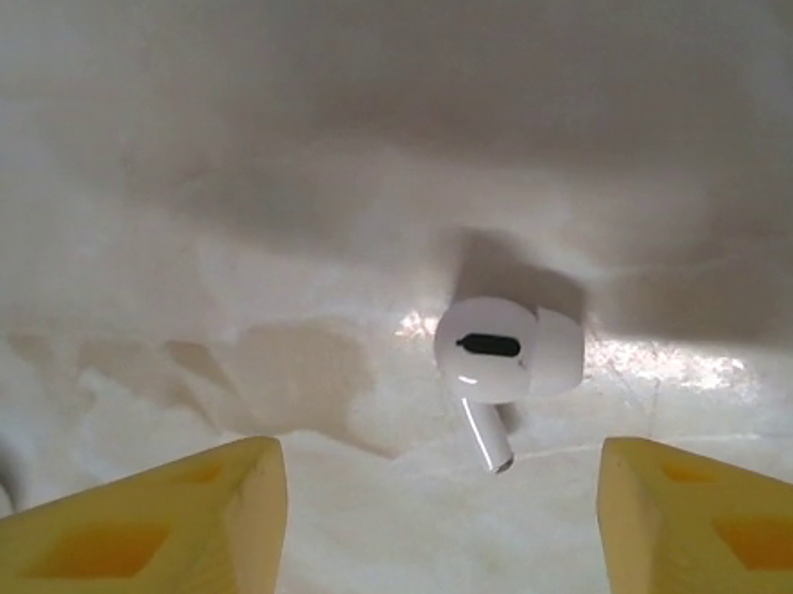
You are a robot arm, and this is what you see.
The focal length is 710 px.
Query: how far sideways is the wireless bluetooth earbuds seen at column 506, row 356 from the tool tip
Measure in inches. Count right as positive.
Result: 0.4
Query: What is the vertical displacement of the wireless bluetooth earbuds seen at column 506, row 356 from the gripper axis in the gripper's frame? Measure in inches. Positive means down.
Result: -0.4
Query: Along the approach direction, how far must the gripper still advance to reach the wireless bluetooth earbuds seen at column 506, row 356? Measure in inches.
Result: 0.4
